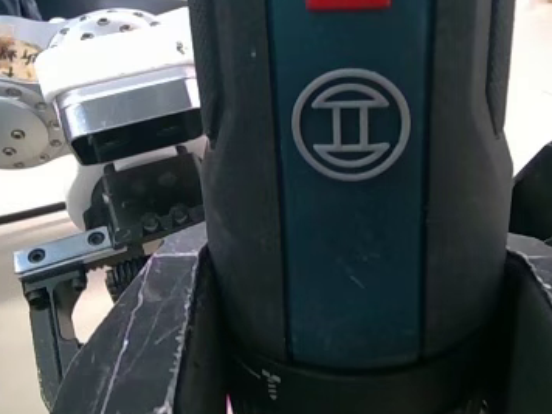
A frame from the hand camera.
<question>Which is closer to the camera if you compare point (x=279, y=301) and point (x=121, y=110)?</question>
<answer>point (x=279, y=301)</answer>
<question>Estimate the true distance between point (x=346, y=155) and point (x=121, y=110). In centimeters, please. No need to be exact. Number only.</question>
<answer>12</answer>
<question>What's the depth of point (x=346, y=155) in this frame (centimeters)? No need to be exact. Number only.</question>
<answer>6</answer>
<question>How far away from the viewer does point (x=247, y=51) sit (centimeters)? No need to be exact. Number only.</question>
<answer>6</answer>
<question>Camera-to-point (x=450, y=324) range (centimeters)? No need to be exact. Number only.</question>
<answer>7</answer>
